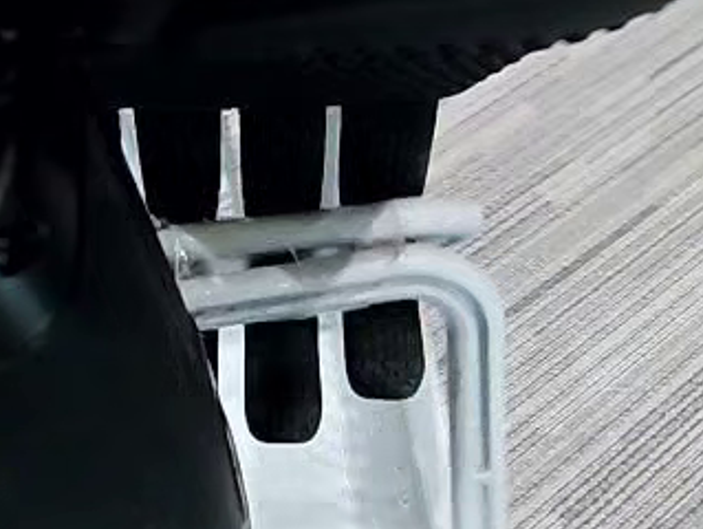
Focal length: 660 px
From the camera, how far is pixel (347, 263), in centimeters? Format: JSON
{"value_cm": 10.4}
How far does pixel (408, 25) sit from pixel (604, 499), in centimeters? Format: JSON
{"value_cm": 58.6}
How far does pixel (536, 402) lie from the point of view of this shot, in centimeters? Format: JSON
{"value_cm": 61.7}
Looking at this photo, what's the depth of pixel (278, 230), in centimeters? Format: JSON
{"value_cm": 10.1}
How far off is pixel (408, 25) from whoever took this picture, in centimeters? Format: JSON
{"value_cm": 6.6}
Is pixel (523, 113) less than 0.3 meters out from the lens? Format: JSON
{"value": false}
